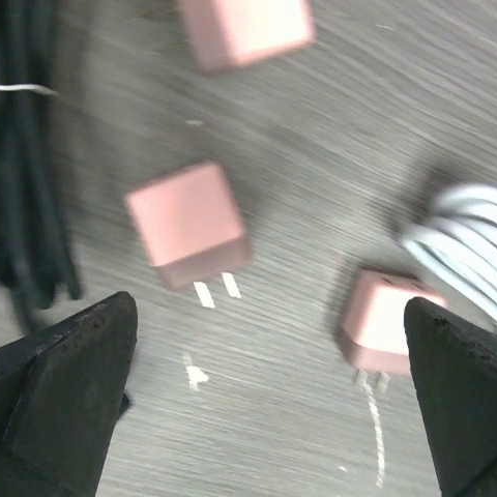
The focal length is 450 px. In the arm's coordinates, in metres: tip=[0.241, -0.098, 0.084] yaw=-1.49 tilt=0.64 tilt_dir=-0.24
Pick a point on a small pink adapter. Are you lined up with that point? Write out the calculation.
Small pink adapter: pixel (241, 31)
Spot straight below the gripper: (245, 265)
Gap right in the picture ≈ -0.001 m
Gap up in the picture ≈ 0.092 m
Picture right, in the arm's axes = (cos(yaw), sin(yaw)) = (cos(-1.49), sin(-1.49)) = (0.081, -0.997)
Picture up, in the arm's axes = (-sin(yaw), cos(yaw)) = (0.997, 0.081)
Move = gap right × picture right + gap up × picture up = -0.001 × (0.081, -0.997) + 0.092 × (0.997, 0.081) = (0.092, 0.008) m
Goal = tip + move = (0.241, -0.098) + (0.092, 0.008) = (0.333, -0.090) m
Distance to move = √(0.092² + 0.008²) = 0.092 m
Lined up (within 0.02 m)? 0.092 ≥ 0.02, so no
